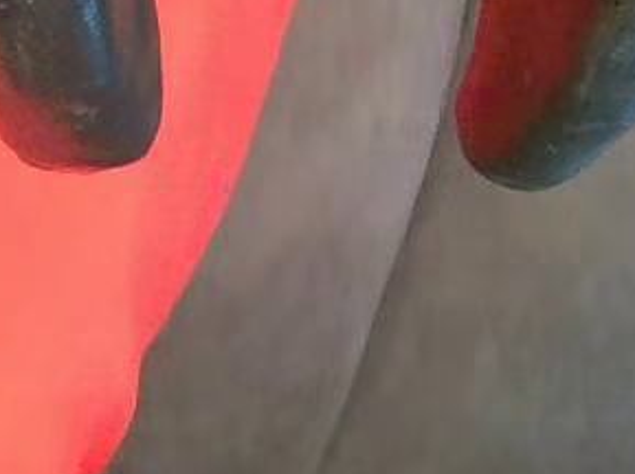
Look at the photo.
### Along the optical axis, what's the offset from the point at (253, 128) to the point at (561, 266) (cm)? Number only.
9.5

### Along the optical axis, what's the offset from the point at (18, 141) to the point at (354, 295) (cm)? Number only.
34.7

### Along the optical axis, what's the offset from the point at (497, 23) to the point at (502, 387) (cm)? Number only.
39.9

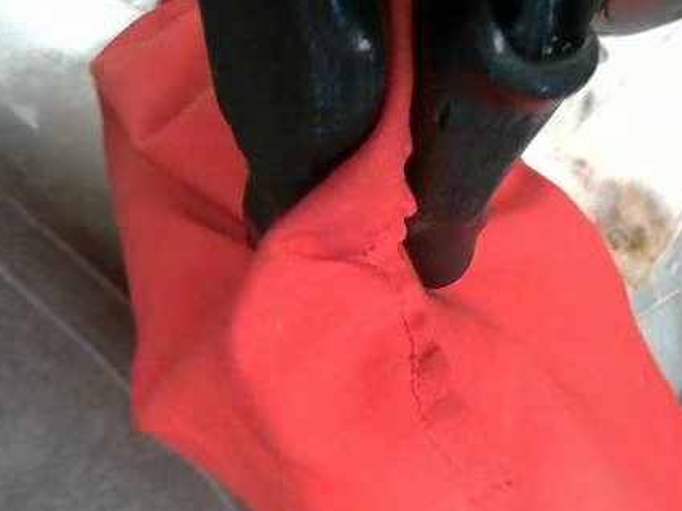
### Along the optical axis, what's the offset from the point at (395, 179) to the point at (115, 406) (cm)? Number only.
12.3

### Along the optical axis, what's the offset from the point at (285, 358) to the point at (623, 93) (cm)? Number only.
73.6

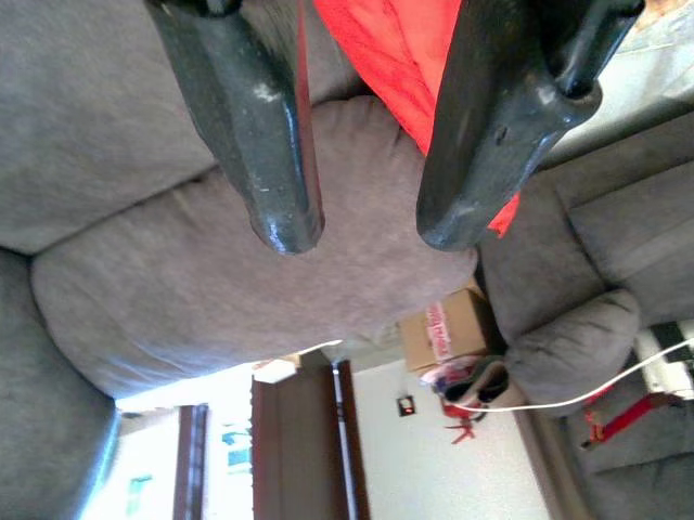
### Along the optical axis, what's the offset from the point at (378, 219) to the point at (113, 198) (cm)? Number only.
7.1

### Along the optical axis, what's the offset from the point at (675, 23) to the point at (618, 109) (cm)? Number only.
17.4

